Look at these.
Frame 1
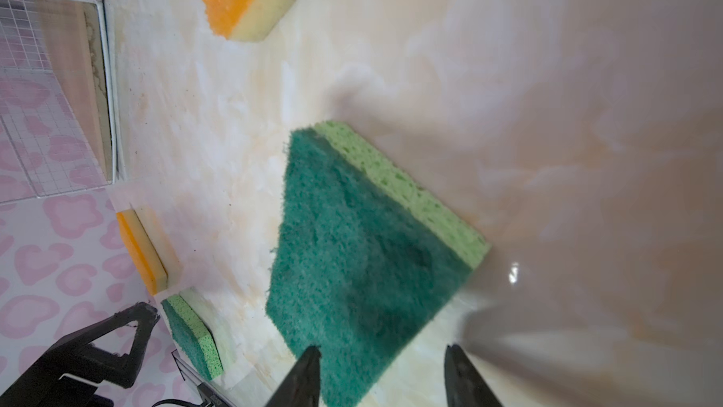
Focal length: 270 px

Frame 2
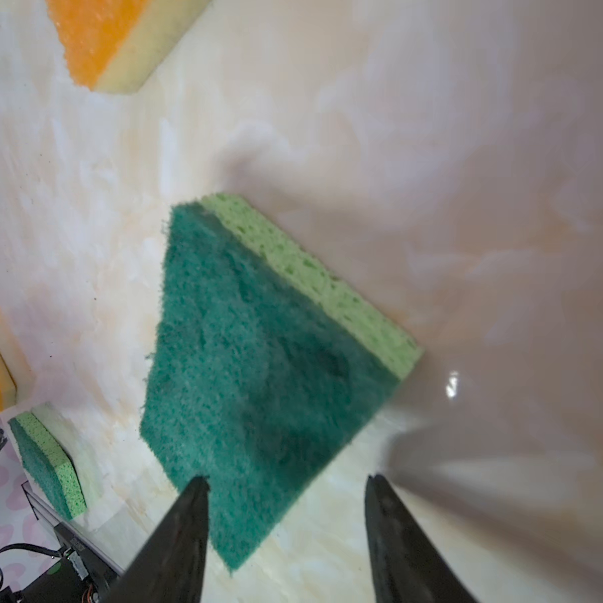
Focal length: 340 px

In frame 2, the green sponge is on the left.
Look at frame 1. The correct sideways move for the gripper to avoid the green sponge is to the right.
